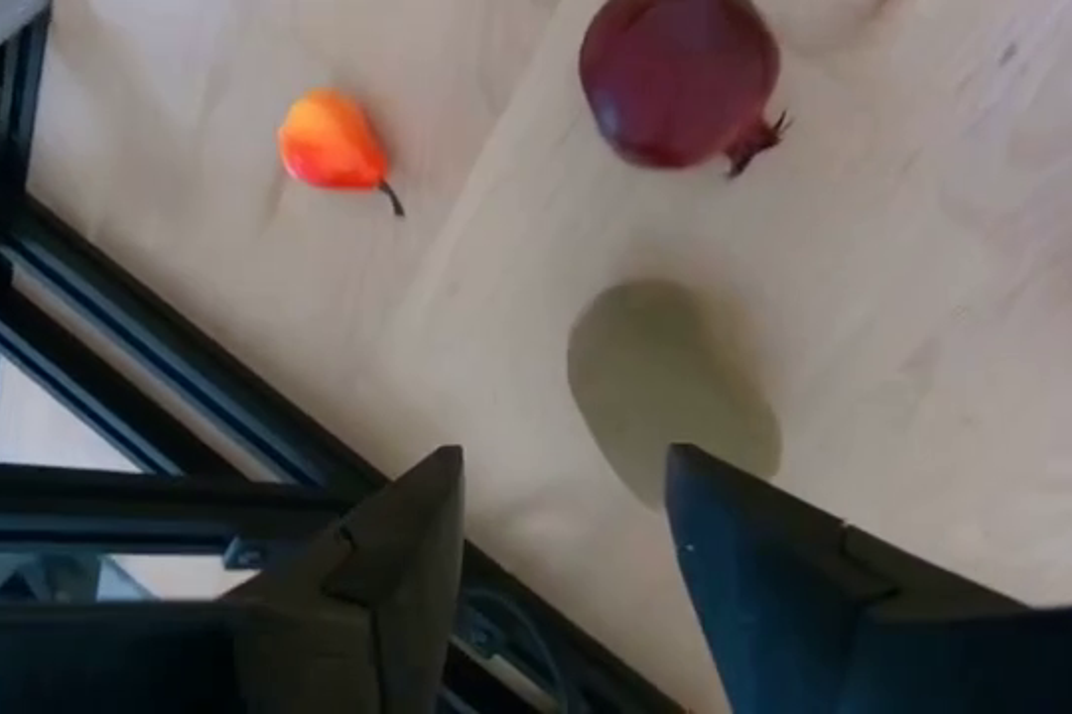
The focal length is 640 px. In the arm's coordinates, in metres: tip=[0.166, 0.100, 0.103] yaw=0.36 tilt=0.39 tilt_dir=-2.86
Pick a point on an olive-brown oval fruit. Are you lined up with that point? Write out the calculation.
Olive-brown oval fruit: pixel (675, 387)
Going straight down, the gripper lands at: (664, 317)
Error right in the image ≈ 0.006 m
Error up in the image ≈ -0.024 m
Image right, in the arm's axes = (cos(yaw), sin(yaw)) = (cos(0.36), sin(0.36)) = (0.936, 0.352)
Image up, in the arm's axes = (-sin(yaw), cos(yaw)) = (-0.352, 0.936)
Move = error right × image right + error up × image up = 0.006 × (0.936, 0.352) + (-0.024) × (-0.352, 0.936) = (0.014, -0.020) m
Goal = tip + move = (0.166, 0.100) + (0.014, -0.020) = (0.180, 0.080) m
Length of the move = √(0.014² + (-0.020)²) = 0.024 m
Lined up (within 0.02 m)? 0.024 ≥ 0.02, so no
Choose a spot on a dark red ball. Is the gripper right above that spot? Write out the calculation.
Dark red ball: pixel (677, 80)
Going straight down, the gripper lands at: (664, 317)
Error right in the image ≈ 0.003 m
Error up in the image ≈ 0.066 m
Image right, in the arm's axes = (cos(yaw), sin(yaw)) = (cos(0.36), sin(0.36)) = (0.936, 0.352)
Image up, in the arm's axes = (-sin(yaw), cos(yaw)) = (-0.352, 0.936)
Move = error right × image right + error up × image up = 0.003 × (0.936, 0.352) + 0.066 × (-0.352, 0.936) = (-0.020, 0.063) m
Goal = tip + move = (0.166, 0.100) + (-0.020, 0.063) = (0.146, 0.163) m
Length of the move = √((-0.020)² + 0.063²) = 0.066 m
Lined up (within 0.02 m)? 0.066 ≥ 0.02, so no
